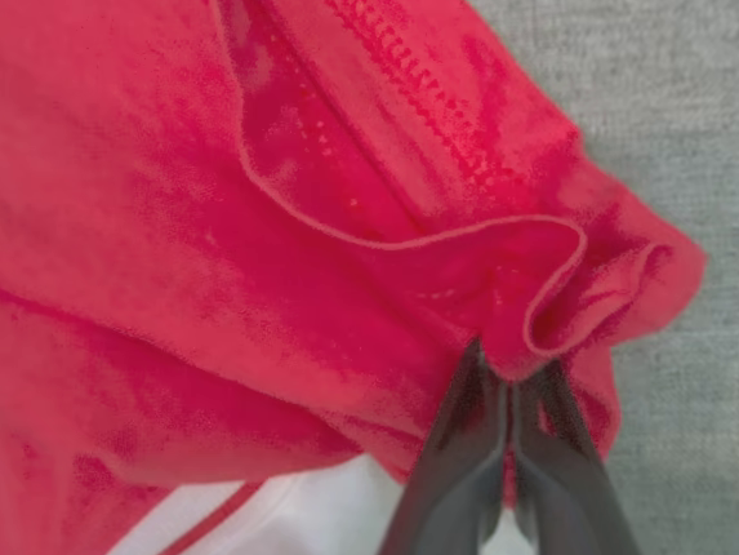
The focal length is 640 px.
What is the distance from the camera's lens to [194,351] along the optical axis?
0.116 m

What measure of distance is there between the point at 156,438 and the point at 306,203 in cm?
4.9

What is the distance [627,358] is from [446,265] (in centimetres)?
3.4

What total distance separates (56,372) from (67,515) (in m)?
0.030

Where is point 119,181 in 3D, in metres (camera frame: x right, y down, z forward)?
(-0.043, -0.017, 0.119)

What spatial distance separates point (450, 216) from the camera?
10.0 cm

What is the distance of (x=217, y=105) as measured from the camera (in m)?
0.113

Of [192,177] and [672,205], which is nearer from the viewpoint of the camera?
[672,205]

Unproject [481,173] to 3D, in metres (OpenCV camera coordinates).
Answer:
(0.018, -0.016, 0.098)

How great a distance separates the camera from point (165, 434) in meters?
0.118

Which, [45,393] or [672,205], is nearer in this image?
[672,205]

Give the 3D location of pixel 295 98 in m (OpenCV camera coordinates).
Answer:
(-0.012, -0.030, 0.109)

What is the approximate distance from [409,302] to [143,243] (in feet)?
0.159

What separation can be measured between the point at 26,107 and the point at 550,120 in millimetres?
91

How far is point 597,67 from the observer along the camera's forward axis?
0.309ft

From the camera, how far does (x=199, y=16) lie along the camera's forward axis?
0.112 m

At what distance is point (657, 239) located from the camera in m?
0.091

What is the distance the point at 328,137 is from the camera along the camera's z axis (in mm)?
108

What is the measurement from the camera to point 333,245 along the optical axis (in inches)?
4.27

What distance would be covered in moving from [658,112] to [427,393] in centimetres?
5.8
